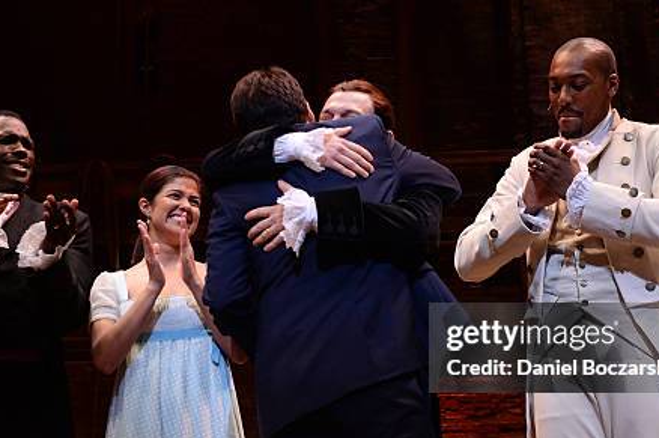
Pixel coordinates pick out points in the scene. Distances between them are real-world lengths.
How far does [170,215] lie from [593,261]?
2137 mm

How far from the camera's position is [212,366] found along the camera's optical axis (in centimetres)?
840

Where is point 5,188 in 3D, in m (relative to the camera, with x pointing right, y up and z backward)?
(-1.15, 0.11, -8.47)

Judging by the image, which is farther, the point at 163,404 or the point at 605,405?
the point at 163,404

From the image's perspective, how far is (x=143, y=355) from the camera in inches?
332

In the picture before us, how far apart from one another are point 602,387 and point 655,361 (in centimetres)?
18

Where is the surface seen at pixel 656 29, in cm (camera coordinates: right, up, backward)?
(241, 140, -1758)

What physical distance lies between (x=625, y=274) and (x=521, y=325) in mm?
441

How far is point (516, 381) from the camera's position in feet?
25.5

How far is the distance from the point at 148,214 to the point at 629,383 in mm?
2727

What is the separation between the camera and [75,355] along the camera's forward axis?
15.3m

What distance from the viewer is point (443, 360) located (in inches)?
264

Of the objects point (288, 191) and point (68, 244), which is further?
point (68, 244)

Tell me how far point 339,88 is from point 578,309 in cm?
161

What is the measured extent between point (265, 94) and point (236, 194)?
30 centimetres

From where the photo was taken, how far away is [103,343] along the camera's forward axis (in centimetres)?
829

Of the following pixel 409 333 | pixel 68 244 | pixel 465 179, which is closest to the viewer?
pixel 409 333

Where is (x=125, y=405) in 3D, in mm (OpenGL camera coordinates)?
(-707, -647, -8272)

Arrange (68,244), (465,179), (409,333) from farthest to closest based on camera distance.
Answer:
(465,179) → (68,244) → (409,333)

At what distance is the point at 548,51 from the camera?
57.4 ft

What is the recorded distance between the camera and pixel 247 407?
15085 millimetres

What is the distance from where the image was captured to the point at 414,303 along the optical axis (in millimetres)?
6586
